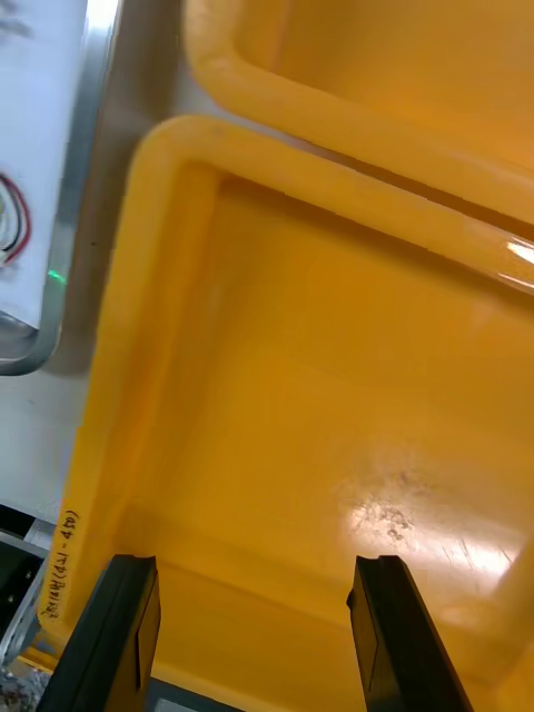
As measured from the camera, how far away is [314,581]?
12.05 inches

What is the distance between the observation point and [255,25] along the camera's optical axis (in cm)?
16.0

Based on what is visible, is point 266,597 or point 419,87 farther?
point 266,597

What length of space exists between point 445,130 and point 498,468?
0.187 meters

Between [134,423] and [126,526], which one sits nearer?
[134,423]

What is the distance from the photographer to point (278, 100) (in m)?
0.142

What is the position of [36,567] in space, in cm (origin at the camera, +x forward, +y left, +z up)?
(56.9, 29.0, -27.8)

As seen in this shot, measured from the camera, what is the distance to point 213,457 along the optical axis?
0.278 metres

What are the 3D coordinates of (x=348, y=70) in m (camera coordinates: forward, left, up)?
(0.192, -0.040, 0.126)

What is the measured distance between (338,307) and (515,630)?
0.871 feet

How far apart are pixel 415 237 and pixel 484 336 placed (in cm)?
10.3

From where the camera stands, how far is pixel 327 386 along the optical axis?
0.820ft

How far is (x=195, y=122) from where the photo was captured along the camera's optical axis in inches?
5.80

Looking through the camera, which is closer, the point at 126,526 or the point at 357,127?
the point at 357,127

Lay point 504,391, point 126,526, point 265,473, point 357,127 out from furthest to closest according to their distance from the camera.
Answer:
point 126,526
point 265,473
point 504,391
point 357,127

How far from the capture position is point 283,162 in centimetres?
14.9

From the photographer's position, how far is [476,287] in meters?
0.219

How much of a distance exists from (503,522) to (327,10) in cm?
29.1

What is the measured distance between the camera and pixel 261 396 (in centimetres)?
25.7

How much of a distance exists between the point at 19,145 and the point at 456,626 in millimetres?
406

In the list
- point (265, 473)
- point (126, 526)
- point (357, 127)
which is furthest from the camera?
point (126, 526)

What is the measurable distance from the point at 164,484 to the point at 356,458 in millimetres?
127

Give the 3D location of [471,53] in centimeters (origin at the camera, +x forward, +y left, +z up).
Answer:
(18.3, -9.0, 12.7)
